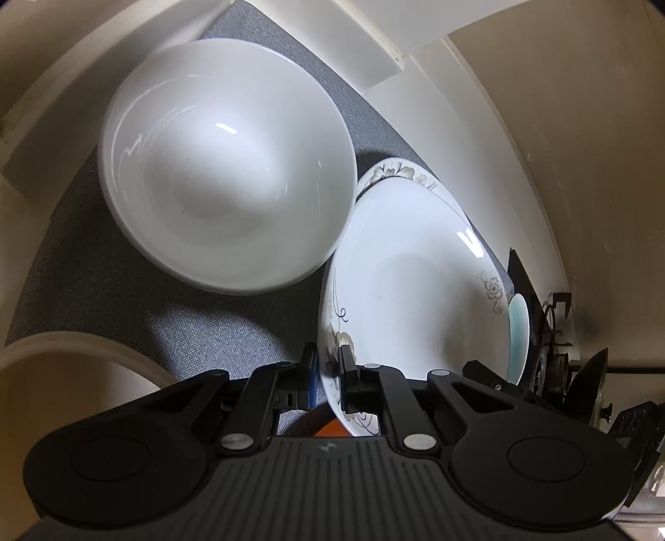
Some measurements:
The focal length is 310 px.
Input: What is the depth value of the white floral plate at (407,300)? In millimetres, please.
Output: 239 millimetres
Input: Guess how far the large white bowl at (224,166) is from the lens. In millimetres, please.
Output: 154 millimetres
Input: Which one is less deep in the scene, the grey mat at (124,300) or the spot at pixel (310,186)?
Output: The grey mat at (124,300)
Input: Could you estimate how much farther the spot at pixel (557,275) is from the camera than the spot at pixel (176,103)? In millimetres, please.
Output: 468 millimetres
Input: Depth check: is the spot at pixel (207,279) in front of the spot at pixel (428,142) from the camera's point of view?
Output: Yes
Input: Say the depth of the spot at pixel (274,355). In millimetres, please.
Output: 182 millimetres
